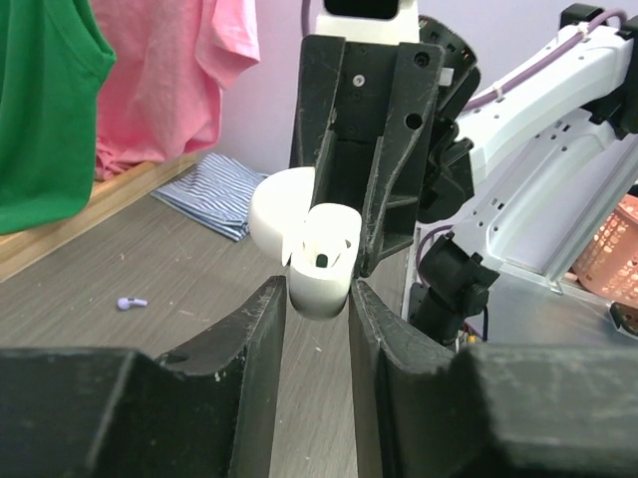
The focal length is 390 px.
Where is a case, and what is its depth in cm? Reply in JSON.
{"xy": [321, 270], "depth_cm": 12.2}
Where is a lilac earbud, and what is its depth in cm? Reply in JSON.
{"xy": [131, 302], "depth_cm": 46.2}
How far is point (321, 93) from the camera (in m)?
0.187
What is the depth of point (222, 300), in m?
0.518
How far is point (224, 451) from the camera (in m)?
0.063
